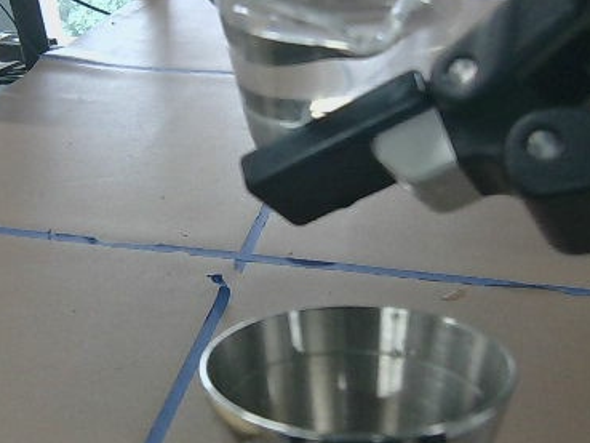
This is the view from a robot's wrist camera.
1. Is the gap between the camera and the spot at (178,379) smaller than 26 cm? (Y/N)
N
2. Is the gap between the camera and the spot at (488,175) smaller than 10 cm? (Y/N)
N
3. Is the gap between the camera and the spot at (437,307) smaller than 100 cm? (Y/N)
Y
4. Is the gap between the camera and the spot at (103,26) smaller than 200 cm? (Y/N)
Y
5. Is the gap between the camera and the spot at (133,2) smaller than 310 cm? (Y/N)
Y
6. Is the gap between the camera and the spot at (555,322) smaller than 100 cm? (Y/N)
Y
